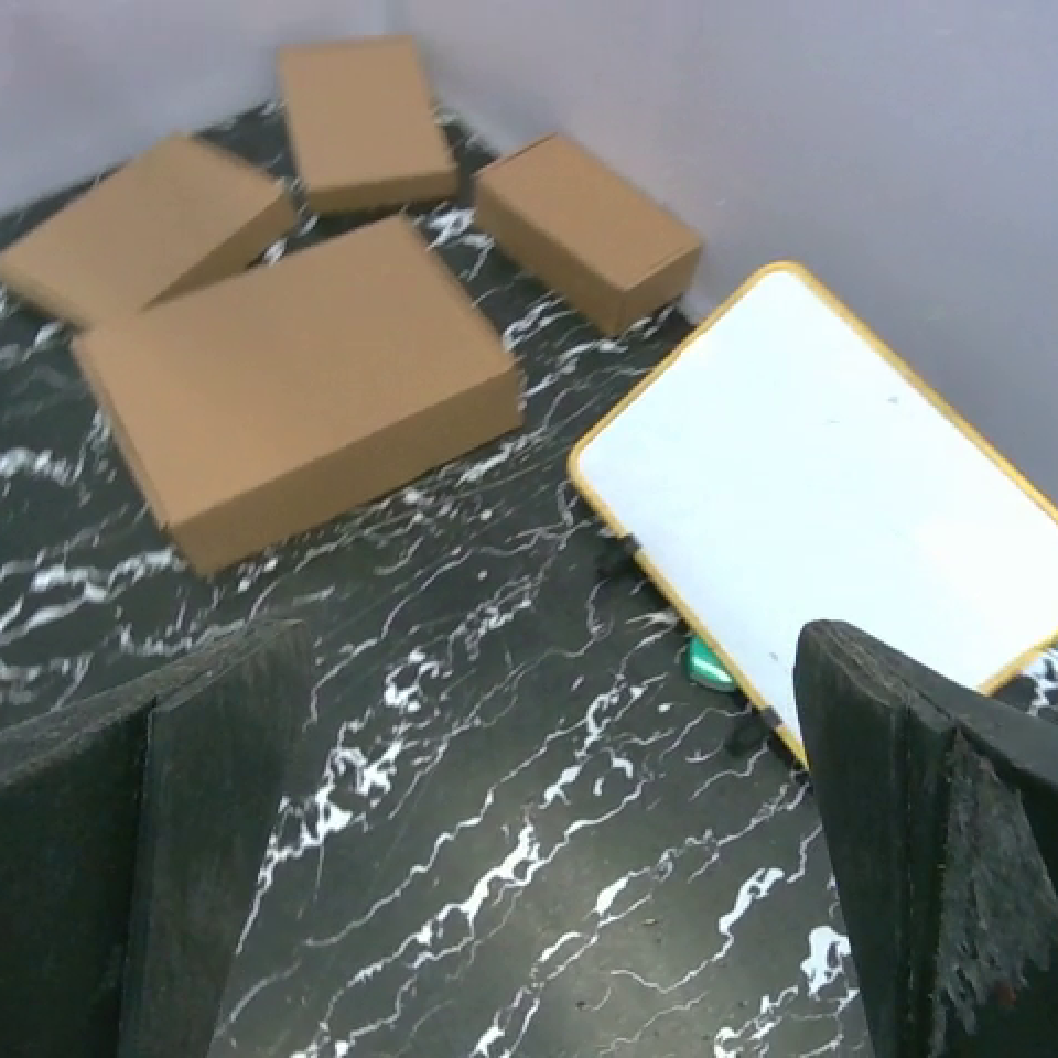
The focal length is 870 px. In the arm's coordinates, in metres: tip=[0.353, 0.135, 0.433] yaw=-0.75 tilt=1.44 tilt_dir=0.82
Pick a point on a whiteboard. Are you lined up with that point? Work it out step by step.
Whiteboard: pixel (836, 497)
Where the gripper would land if lowered vertically: (528, 944)
Gap right in the image ≈ 0.187 m
Gap up in the image ≈ 0.247 m
Image right, in the arm's axes = (cos(yaw), sin(yaw)) = (cos(-0.75), sin(-0.75)) = (0.732, -0.682)
Image up, in the arm's axes = (-sin(yaw), cos(yaw)) = (0.682, 0.732)
Move = gap right · image right + gap up · image up = 0.187 · (0.732, -0.682) + 0.247 · (0.682, 0.732) = (0.305, 0.053) m
Target = tip + move = (0.353, 0.135) + (0.305, 0.053) = (0.658, 0.188) m
Length of the move = √(0.305² + 0.053²) = 0.310 m
Lined up (within 0.02 m)? 0.310 ≥ 0.02, so no
